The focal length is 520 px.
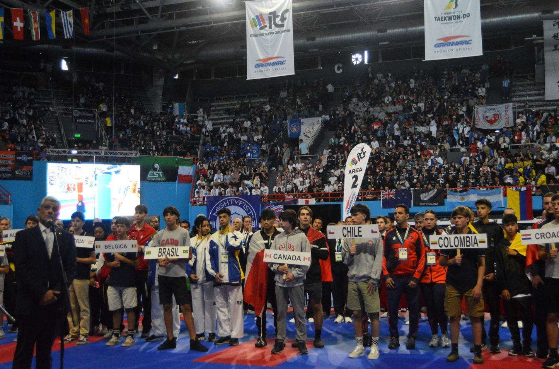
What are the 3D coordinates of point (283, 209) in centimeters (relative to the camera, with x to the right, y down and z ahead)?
(14, 80, 1686)

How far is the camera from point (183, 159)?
78.0ft

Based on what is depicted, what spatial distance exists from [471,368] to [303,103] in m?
25.5

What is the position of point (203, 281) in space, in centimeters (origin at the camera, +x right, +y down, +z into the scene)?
(-111, 142, 752)

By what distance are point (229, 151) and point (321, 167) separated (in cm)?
676

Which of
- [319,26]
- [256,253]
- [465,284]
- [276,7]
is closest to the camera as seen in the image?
[465,284]

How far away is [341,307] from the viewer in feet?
30.4

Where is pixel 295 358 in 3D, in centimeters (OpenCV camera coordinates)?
(21, 218, 645)

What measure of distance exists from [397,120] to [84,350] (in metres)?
21.3

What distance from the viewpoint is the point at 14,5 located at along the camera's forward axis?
78.2 feet

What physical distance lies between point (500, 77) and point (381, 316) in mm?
22043

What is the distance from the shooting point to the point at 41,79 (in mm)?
31899

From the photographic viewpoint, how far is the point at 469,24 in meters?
13.8

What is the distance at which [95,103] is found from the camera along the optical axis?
30.8 meters

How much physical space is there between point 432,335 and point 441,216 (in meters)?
10.8

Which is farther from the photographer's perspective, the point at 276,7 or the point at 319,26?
the point at 319,26

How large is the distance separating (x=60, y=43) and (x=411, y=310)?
1155 inches

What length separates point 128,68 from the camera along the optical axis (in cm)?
3527

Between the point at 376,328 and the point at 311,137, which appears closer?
the point at 376,328

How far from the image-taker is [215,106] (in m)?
34.7

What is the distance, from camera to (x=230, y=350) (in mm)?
6961

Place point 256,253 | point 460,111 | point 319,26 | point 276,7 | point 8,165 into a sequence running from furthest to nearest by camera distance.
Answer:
1. point 319,26
2. point 460,111
3. point 8,165
4. point 276,7
5. point 256,253

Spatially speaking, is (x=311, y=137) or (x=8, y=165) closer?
(x=8, y=165)
